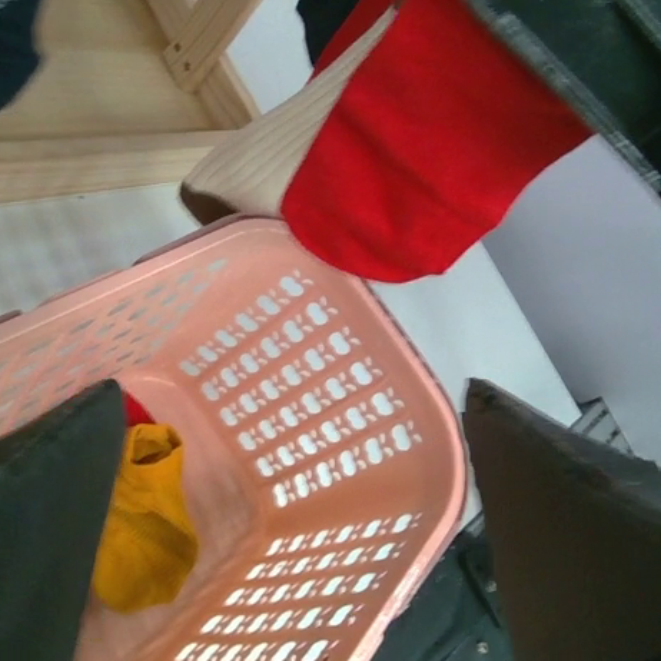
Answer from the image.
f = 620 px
Operator: Reading the picture downward from its upper edge, which comes last, the red sock at (419, 175) or the mustard yellow sock at (140, 520)?
(A) the red sock (B) the mustard yellow sock
Robot: (B) the mustard yellow sock
Operator: Sliding the mustard yellow sock at (140, 520) straight sideways in the image until it meets the red sock at (419, 175), which direction would it travel: right or left?
(A) left (B) right
Robot: (B) right
Operator: Looking through the back of a transparency of this image, is the red sock at (419, 175) on the right or left of the mustard yellow sock at (140, 520)?
(A) left (B) right
Robot: (A) left
Operator: Pushing a blind up over this picture from the bottom, which disappears first: the red sock at (419, 175) or the mustard yellow sock at (140, 520)?
(A) the red sock (B) the mustard yellow sock
Robot: (B) the mustard yellow sock
Operator: A rope from the camera is just long enough to reach the mustard yellow sock at (140, 520). Would it reach the red sock at (419, 175) too?
(A) yes (B) no
Robot: (A) yes
Operator: If this were one lens of a stereo pair, which would show the smaller disparity between left and right images: the red sock at (419, 175) or the mustard yellow sock at (140, 520)?
(A) the mustard yellow sock (B) the red sock
Robot: (A) the mustard yellow sock
